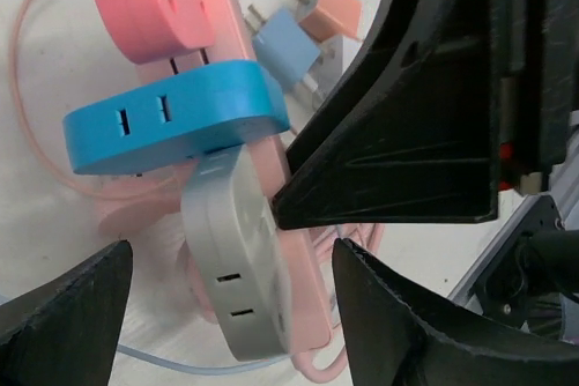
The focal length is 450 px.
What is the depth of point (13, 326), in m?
0.080
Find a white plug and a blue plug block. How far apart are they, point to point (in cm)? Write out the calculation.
White plug: at (225, 213), depth ≈ 12.6 cm
Blue plug block: at (288, 52), depth ≈ 30.3 cm
Gap across the image ≈ 9.6 cm
Depth gap = 30.3 − 12.6 = 17.7 cm
Distance = √(gap across the image² + depth gap²) = √(9.6² + 17.7²) = 20.1 cm
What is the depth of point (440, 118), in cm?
15.6
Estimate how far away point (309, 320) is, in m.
0.194
